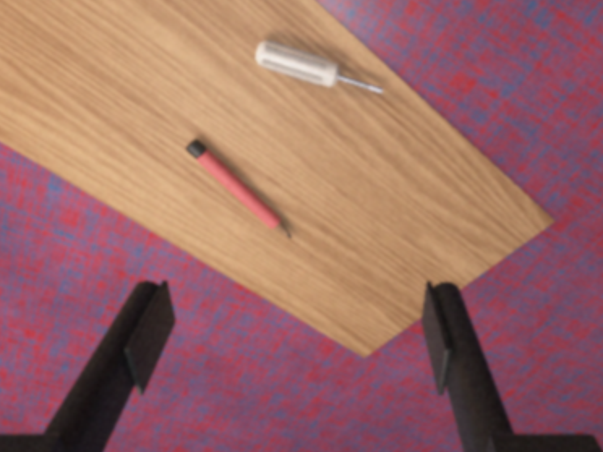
| the screwdriver at (x=303, y=65) distance to camera | 0.276 metres |
| point (x=12, y=331) distance to camera | 0.493 metres |
| the marker at (x=235, y=185) distance to camera | 0.344 metres |
| point (x=4, y=149) distance to camera | 0.359 metres |
| point (x=417, y=282) distance to camera | 0.408 metres |
| point (x=582, y=188) distance to camera | 0.336 metres |
| point (x=234, y=365) compared to point (x=581, y=193), nearer | Point (x=581, y=193) |
